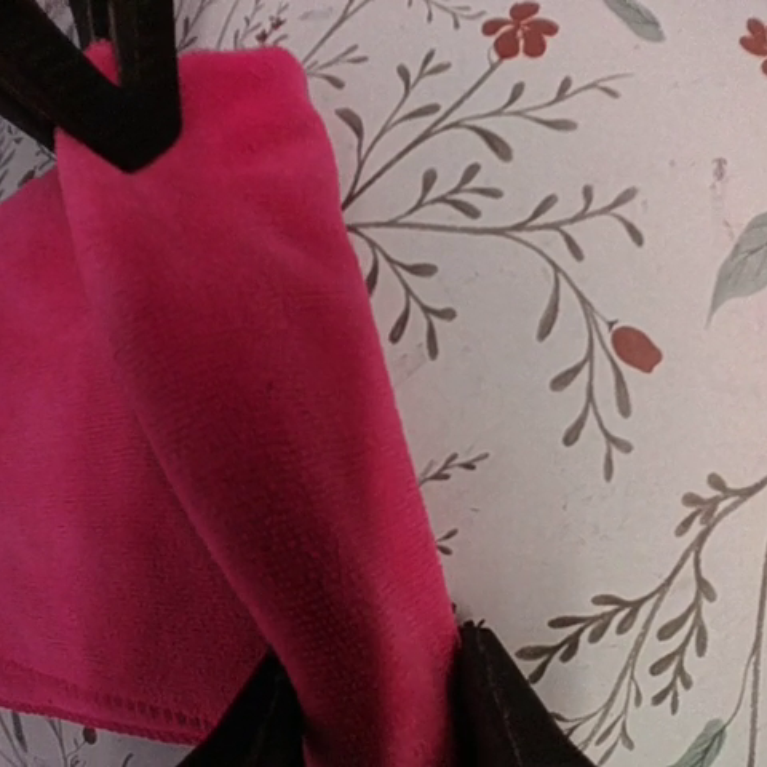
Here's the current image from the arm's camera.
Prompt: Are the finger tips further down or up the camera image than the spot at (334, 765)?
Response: up

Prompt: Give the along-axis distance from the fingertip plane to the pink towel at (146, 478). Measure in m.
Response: approx. 0.024m

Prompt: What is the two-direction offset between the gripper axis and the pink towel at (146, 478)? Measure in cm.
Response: 5.1cm to the left, 2.2cm up

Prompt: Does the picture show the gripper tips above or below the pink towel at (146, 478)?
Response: below

